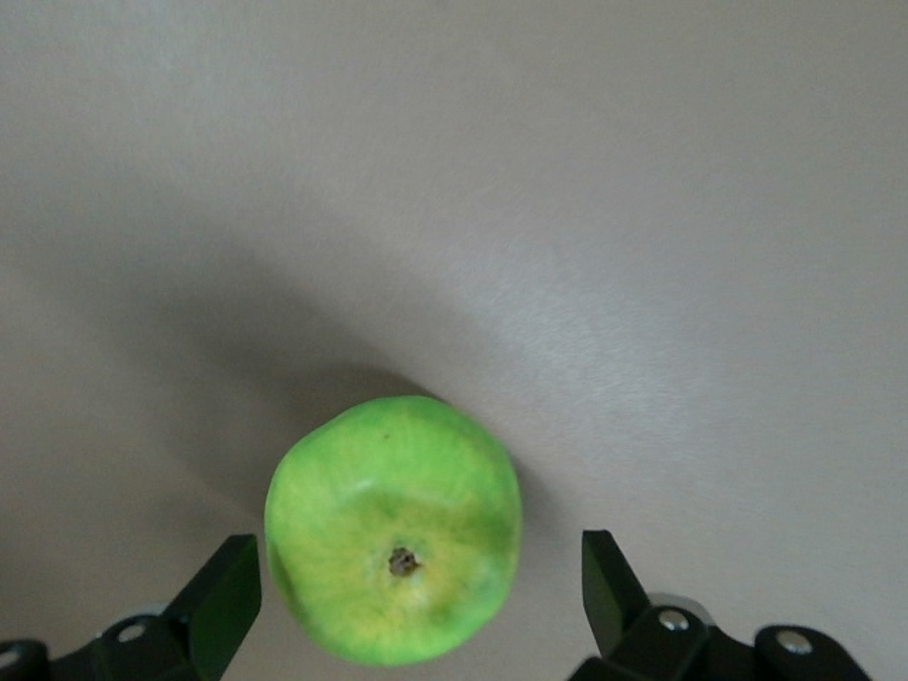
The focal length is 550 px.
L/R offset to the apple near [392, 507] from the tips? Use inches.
0.2 in to the left
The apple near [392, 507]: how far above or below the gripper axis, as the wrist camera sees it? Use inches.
0.9 in up
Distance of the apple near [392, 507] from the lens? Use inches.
5.2 in
